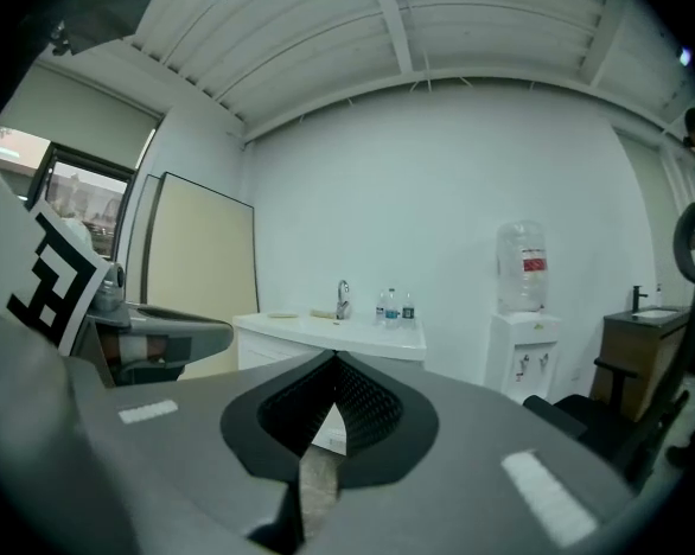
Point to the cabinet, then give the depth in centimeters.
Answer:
(325, 335), 75.8 centimeters

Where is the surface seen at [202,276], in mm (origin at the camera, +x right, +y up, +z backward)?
(-1078, -8, -1109)

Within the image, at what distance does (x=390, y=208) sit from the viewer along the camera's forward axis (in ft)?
3.75

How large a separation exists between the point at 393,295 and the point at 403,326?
180 millimetres

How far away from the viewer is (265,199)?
1594 mm

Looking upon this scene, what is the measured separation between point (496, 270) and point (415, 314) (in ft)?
1.83

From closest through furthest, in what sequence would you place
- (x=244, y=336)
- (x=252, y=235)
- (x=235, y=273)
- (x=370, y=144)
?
(x=244, y=336), (x=370, y=144), (x=235, y=273), (x=252, y=235)

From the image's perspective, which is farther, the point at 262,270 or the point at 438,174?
the point at 262,270

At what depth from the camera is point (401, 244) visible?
3.648ft

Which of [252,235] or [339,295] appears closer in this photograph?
[339,295]

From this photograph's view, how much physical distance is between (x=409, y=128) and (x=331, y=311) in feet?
5.03

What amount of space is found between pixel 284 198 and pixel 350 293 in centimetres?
106.6

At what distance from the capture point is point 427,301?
103.9 centimetres

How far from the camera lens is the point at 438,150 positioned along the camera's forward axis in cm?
102.7

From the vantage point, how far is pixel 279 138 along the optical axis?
5.280 feet

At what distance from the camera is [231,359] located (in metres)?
1.30

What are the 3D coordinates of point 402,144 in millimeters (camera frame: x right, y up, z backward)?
(425, 998, -1122)

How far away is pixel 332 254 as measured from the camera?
50.66 inches
